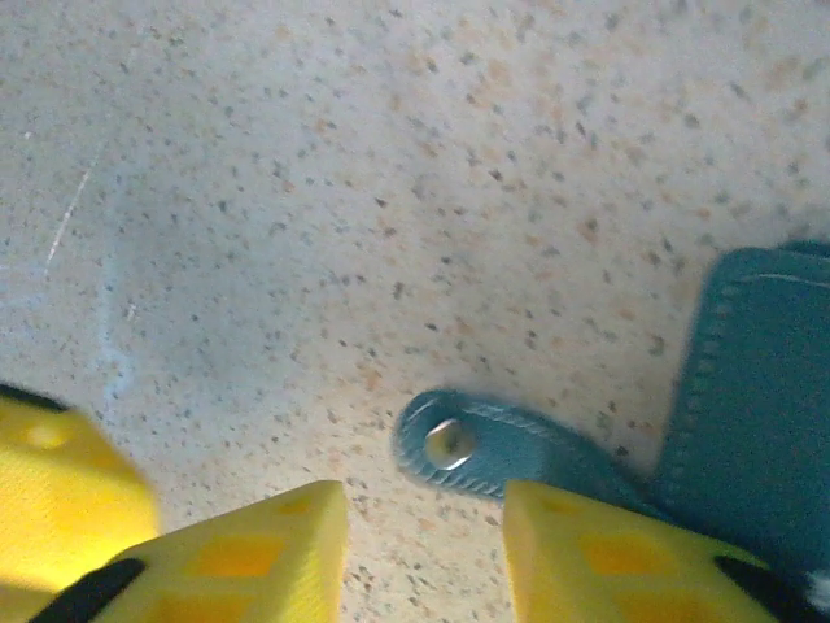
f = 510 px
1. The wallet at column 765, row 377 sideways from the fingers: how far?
right 5.5 cm
